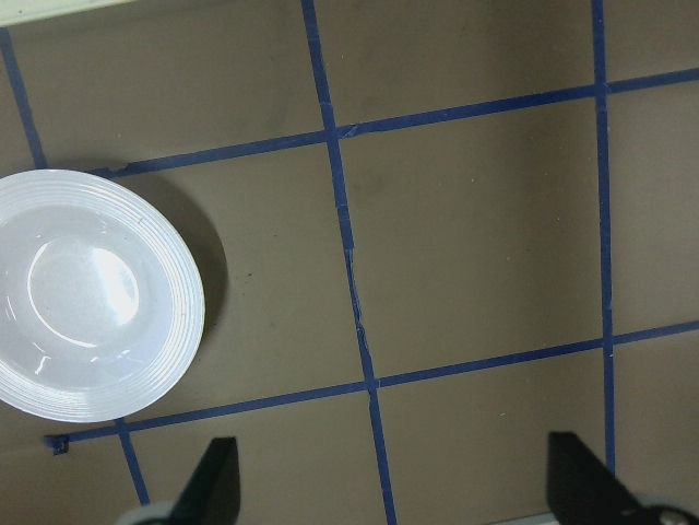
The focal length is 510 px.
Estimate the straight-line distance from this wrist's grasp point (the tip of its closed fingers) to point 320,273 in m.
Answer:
0.313

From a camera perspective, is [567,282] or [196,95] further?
[567,282]

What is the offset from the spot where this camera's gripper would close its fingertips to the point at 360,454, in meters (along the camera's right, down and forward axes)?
(-0.002, 0.138, 0.358)

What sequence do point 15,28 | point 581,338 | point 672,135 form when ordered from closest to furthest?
point 15,28 < point 672,135 < point 581,338

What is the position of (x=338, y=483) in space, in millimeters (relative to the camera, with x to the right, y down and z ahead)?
(-14, 229, 525)

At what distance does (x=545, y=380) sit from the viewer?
50.8cm

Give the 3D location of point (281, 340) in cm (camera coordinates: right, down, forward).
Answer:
(-6.7, 7.4, 48.1)

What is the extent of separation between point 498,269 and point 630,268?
0.128 meters

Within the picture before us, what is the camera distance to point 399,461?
522 mm

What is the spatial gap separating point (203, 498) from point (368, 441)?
0.422 metres

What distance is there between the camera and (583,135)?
449 millimetres

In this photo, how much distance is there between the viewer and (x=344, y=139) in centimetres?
43.8

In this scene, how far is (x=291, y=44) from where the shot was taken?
0.417 meters

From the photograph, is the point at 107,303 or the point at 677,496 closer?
the point at 107,303

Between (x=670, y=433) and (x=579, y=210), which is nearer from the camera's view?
(x=579, y=210)

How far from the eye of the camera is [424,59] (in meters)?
0.426

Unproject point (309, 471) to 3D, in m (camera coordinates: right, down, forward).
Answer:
(-0.043, 0.214, 0.519)

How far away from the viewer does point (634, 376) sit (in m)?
0.513

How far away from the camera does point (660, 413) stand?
1.726 ft

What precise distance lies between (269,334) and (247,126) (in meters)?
0.189

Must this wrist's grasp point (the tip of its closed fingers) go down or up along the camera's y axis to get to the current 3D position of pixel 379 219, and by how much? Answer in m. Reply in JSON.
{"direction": "up", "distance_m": 0.097}

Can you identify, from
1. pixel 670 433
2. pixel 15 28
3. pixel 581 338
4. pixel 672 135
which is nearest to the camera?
pixel 15 28

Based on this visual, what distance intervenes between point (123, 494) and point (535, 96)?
54.9 cm

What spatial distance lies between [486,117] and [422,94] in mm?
60

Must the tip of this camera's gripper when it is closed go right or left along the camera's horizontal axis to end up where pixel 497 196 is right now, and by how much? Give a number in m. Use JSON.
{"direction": "right", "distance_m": 0.120}

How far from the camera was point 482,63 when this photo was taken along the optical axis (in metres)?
0.429

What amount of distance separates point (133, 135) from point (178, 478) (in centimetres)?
33.7
